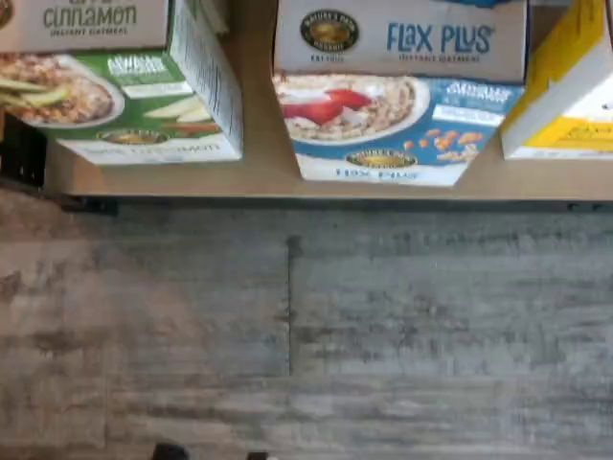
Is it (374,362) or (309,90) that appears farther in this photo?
(374,362)

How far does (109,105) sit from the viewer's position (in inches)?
13.78

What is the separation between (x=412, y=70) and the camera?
284 millimetres

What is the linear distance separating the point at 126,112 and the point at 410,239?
293 mm

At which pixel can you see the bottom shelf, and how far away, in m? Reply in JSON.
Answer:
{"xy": [259, 177], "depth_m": 0.487}

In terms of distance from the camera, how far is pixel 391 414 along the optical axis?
0.538 m

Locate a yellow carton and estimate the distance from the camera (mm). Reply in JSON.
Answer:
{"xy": [566, 96], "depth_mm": 339}

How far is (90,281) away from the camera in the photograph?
572 millimetres

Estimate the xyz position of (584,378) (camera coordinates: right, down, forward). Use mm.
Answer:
(246, 125, 529)

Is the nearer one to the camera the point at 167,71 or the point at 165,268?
the point at 167,71

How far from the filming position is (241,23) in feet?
1.646

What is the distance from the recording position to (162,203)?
55.9 centimetres

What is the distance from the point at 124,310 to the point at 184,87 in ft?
1.001

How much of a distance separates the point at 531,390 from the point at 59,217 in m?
0.482

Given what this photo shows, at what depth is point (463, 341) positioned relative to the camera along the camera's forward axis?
1.770 ft

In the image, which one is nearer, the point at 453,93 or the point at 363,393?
the point at 453,93

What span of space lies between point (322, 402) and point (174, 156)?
0.859ft

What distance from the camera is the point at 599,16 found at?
29.1cm

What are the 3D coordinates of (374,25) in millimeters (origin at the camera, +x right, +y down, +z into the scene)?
(30, -108, 291)
